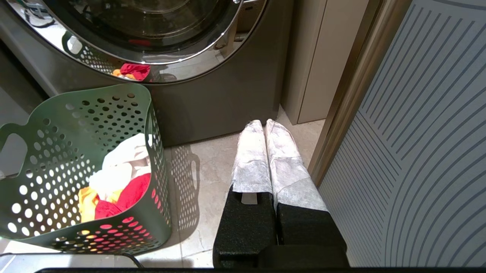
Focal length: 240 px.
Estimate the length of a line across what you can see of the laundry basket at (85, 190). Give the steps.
True span ≈ 38.6 cm
Endpoints: (85, 90), (85, 253)
Span in the image = 253 - 90 = 163 px
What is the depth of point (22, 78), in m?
0.599
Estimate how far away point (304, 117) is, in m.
0.904
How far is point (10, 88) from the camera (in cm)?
59.4
